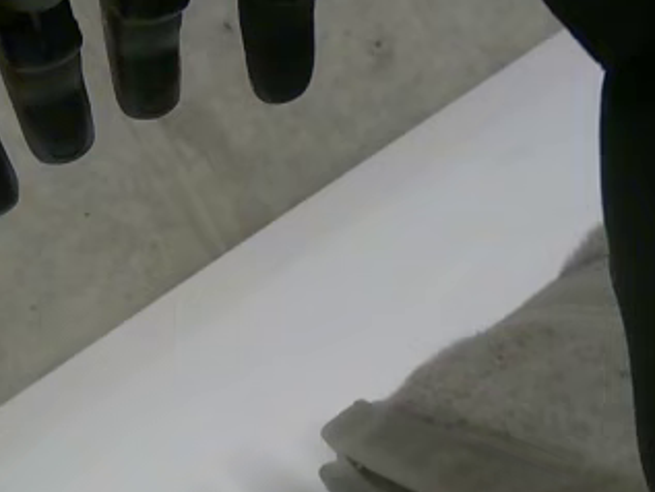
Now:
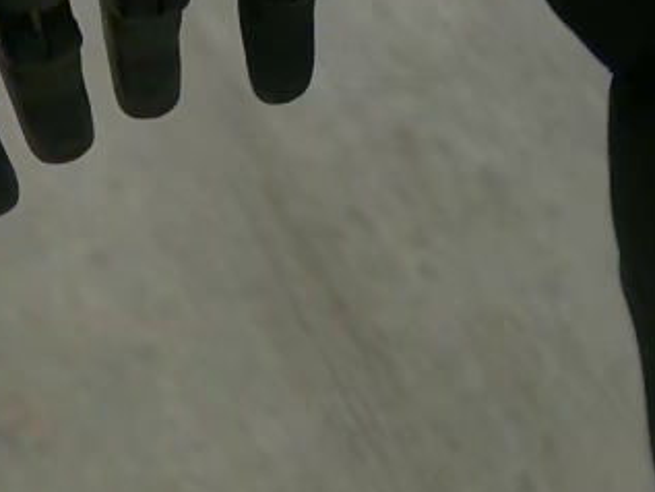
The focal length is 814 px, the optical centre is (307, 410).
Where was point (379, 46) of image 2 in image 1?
out of view
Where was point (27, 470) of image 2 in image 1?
out of view
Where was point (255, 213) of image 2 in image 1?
out of view
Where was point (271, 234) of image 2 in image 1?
out of view
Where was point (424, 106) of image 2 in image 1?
out of view
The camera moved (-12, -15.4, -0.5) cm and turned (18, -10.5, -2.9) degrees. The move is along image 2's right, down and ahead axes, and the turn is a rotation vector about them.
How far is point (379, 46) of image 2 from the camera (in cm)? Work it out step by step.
In image 1: out of view, so can't triangulate
Estimated depth ≈ 70.9 cm
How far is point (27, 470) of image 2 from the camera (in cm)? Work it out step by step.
In image 1: out of view, so can't triangulate
Estimated depth ≈ 63.4 cm
